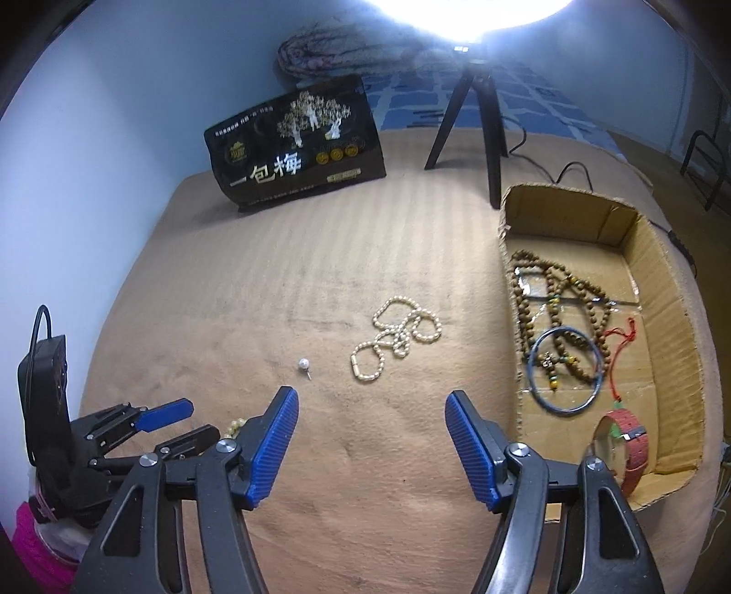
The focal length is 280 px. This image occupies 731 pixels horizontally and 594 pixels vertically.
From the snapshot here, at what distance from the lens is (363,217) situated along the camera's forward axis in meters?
0.323

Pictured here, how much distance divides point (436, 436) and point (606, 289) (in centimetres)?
21.6

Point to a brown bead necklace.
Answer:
[554,314]

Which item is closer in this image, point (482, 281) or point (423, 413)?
point (423, 413)

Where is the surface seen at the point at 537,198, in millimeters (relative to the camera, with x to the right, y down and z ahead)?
(160, -112, 214)

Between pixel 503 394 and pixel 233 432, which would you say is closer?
pixel 503 394

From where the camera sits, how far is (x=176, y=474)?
2.42 inches

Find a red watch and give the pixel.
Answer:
[632,443]

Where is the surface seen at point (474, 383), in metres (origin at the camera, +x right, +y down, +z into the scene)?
(0.083, 0.052, 0.203)

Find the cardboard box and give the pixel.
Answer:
(672,292)

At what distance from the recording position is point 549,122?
1.315 ft

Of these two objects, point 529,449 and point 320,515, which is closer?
point 529,449

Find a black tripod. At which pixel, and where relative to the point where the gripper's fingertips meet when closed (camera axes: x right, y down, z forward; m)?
(489, 123), offset (0.134, -0.252, 0.106)

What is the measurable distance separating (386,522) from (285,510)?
0.273 ft

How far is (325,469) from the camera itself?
0.196 meters

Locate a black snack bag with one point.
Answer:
(296, 146)

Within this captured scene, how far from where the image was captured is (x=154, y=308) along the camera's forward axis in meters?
0.340

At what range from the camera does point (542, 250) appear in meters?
0.238

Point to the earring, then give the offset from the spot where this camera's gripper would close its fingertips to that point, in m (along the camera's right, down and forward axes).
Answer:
(303, 364), offset (-0.058, 0.005, 0.109)

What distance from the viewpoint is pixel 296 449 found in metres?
0.208

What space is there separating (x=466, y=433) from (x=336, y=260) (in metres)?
0.240

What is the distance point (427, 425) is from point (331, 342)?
0.110 metres

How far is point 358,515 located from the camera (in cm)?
17.3
